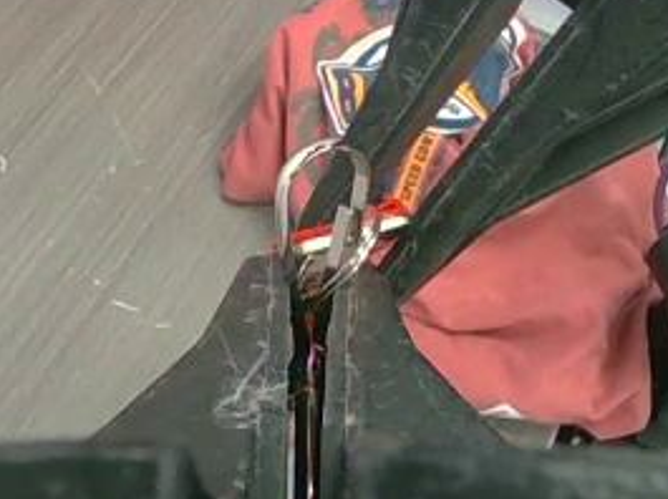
### please estimate depth for the spot at pixel (x=104, y=414)
22.4 inches

### Compared to the spot at pixel (x=384, y=422), how much farther from the lens is the spot at pixel (x=79, y=344)?
19.8 inches

### How far off is the spot at pixel (x=119, y=139) from whoever took this picture?
26.5 inches

### Between the spot at pixel (x=397, y=351) and the spot at pixel (x=119, y=139), how far is it?
23.4 inches

### Tell me how far into the scene the spot at pixel (x=397, y=351) sits, measured from the camera.
4.2 inches

### What is the depth value of the spot at pixel (x=482, y=170)?
6.0 inches

### Straight-line distance, the spot at pixel (x=384, y=422) to the spot at pixel (x=124, y=56)?
26.2 inches

### From where this photo was taken, how far away is the spot at pixel (x=124, y=56)?
28.1 inches

